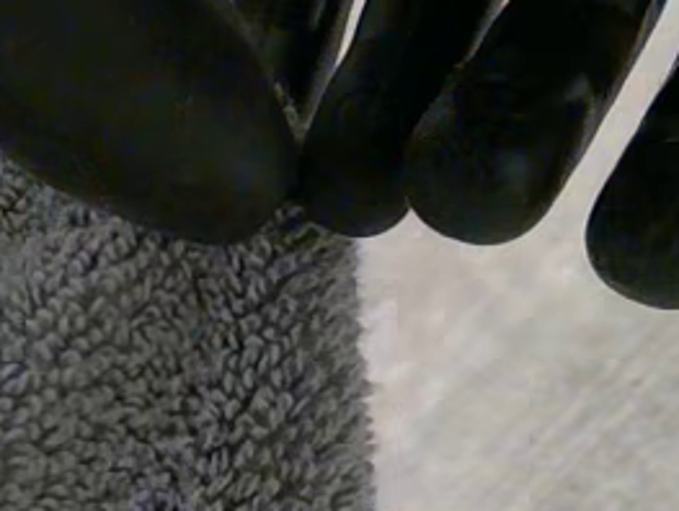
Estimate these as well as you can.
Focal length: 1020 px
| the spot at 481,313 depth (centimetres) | 66.2 |
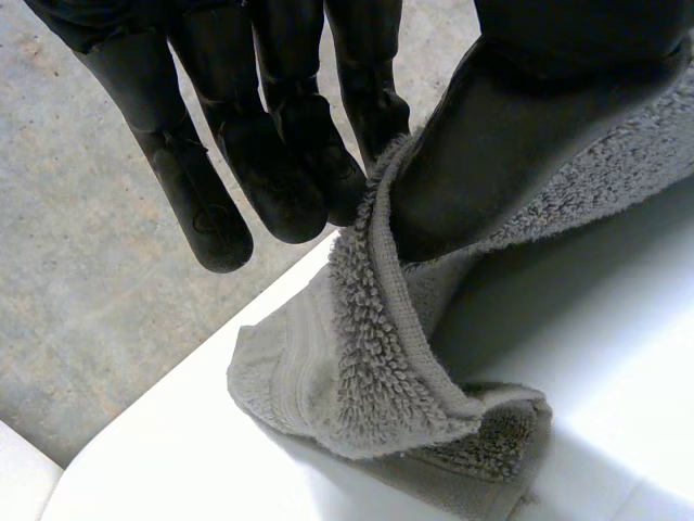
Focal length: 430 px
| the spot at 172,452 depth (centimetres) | 38.2 |
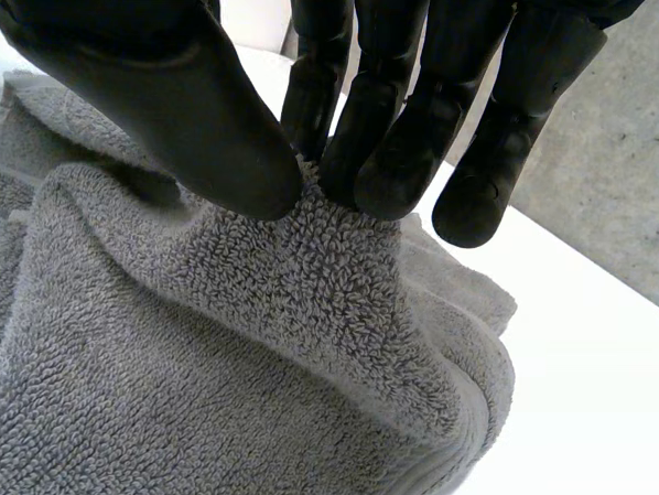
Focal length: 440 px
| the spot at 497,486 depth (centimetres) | 31.7 |
